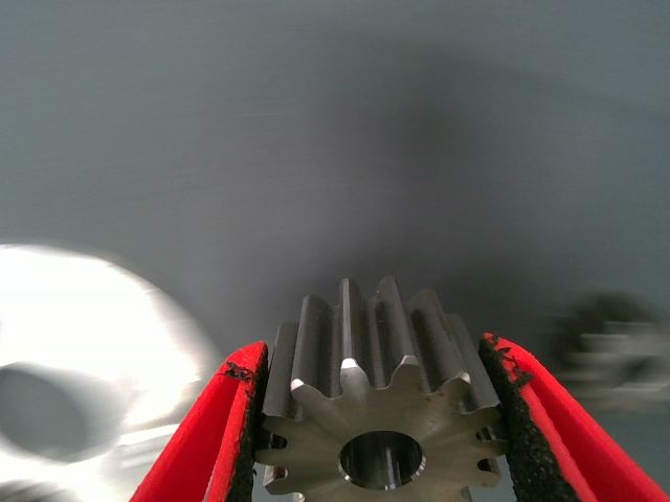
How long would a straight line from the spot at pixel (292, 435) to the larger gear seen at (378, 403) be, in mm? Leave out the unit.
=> 17
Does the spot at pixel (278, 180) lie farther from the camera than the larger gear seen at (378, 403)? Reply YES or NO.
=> YES
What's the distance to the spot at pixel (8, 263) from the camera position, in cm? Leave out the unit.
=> 14.0
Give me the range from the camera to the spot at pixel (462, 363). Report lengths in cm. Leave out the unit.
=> 7.4
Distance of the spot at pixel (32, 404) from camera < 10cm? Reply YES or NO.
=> NO
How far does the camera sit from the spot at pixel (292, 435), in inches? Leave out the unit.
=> 2.9
